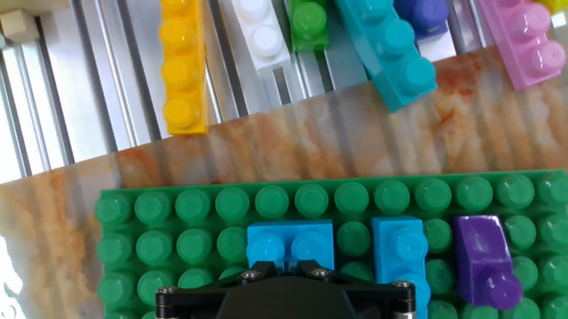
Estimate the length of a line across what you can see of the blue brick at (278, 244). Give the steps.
Actual size: about 6.2 cm
Edge pixels: (248, 244), (333, 244)
Apparent size = 333 - 248 = 85 px
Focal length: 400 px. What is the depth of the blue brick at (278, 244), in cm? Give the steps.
Distance = focal length * actual size / apparent size = 400 * 6.2 / 85 = 29.2 cm
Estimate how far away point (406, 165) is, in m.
0.356
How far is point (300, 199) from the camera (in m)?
0.316
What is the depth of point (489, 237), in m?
0.302
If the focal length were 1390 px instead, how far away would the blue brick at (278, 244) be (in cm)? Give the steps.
Distance = focal length * actual size / apparent size = 1390 * 6.2 / 85 = 101.4 cm
